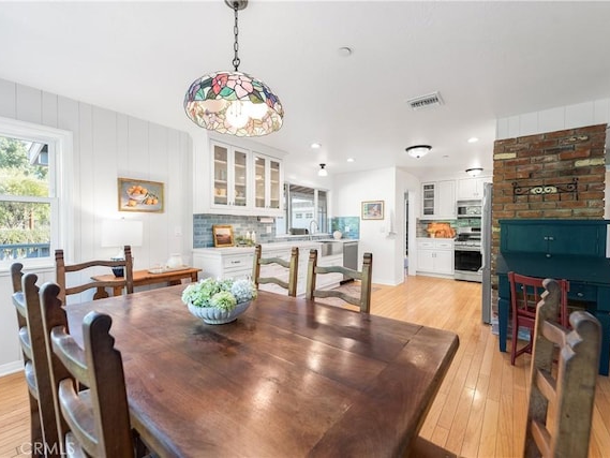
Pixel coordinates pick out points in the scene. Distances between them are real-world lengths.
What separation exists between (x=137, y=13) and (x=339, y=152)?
3354mm

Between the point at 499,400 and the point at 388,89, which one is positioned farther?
the point at 388,89

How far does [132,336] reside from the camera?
123 cm

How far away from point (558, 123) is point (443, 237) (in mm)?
3851

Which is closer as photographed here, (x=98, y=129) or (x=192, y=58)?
(x=192, y=58)

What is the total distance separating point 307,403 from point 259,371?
0.75ft

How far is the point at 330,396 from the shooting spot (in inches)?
31.6

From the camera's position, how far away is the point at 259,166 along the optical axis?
4323 millimetres

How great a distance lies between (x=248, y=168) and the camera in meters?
4.12

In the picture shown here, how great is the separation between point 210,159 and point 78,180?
4.47 feet

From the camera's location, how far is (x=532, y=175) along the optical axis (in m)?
3.00

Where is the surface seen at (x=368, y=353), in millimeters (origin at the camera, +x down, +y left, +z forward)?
(469, -240, 1062)

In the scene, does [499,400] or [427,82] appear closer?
[499,400]

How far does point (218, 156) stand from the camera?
3.78 m

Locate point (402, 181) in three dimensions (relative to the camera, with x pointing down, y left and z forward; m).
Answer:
(-0.99, -2.05, 5.86)

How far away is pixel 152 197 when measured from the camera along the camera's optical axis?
3.33 metres

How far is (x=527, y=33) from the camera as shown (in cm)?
174

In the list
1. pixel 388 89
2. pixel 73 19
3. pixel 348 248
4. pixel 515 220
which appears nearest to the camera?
pixel 73 19

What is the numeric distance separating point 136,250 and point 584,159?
480cm

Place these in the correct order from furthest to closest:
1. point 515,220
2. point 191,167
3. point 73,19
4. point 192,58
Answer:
point 191,167 > point 515,220 > point 192,58 > point 73,19

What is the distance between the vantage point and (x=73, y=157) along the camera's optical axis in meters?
2.77

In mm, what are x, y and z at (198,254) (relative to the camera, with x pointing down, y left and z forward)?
(329, 1351, 3670)

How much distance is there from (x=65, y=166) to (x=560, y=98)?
15.5 ft
